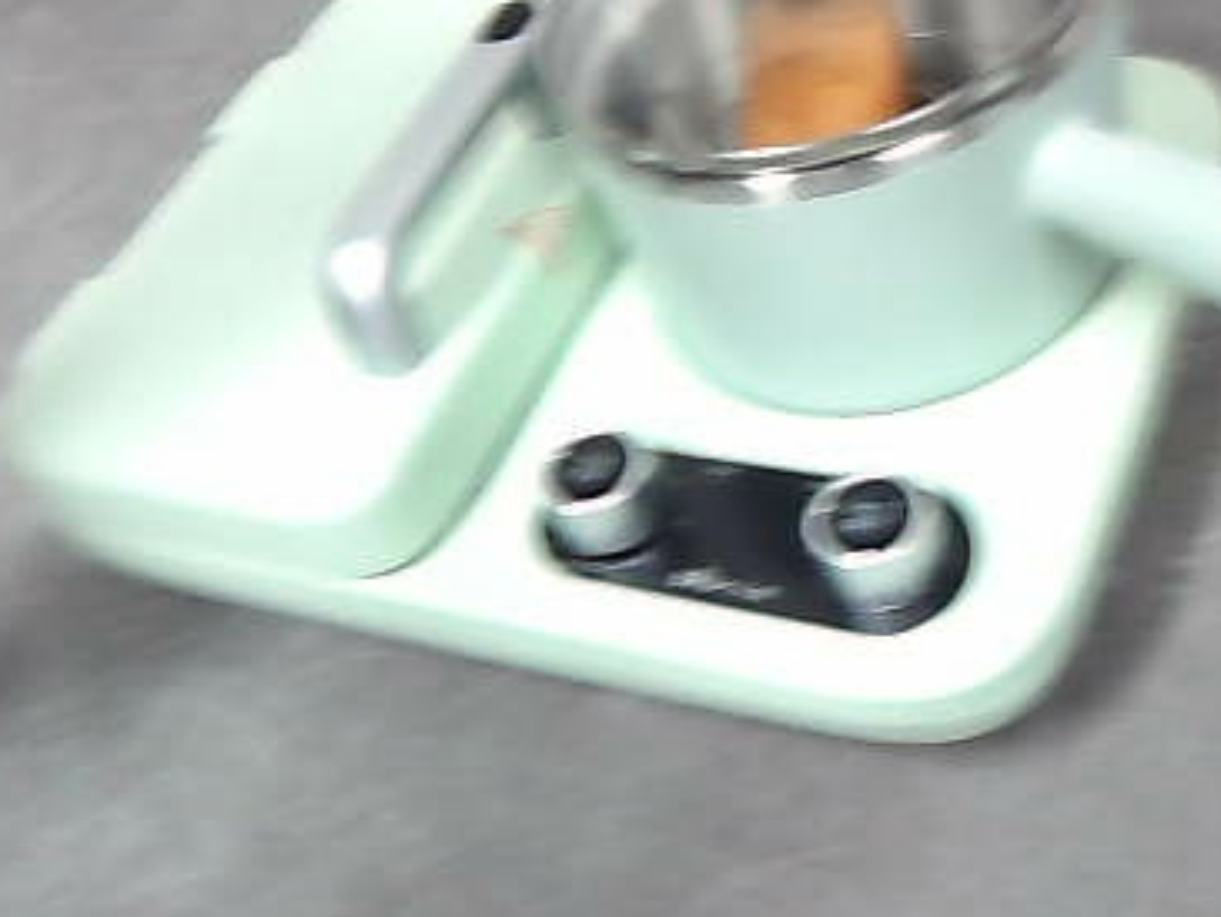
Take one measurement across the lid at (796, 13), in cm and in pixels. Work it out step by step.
True size: about 14.8 cm
Edges: (553, 13), (1095, 13)
Size in pixels = 1095 - 553 = 542 px
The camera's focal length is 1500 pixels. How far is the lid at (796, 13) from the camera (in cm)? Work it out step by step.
Distance from the camera = focal length * true size / size in pixels = 1500 * 14.8 / 542 = 41.0 cm
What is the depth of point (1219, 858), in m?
0.389
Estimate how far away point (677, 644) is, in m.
0.407
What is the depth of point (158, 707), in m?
0.518
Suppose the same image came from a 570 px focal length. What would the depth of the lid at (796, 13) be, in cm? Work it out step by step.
Distance from the camera = focal length * true size / size in pixels = 570 * 14.8 / 542 = 15.6 cm
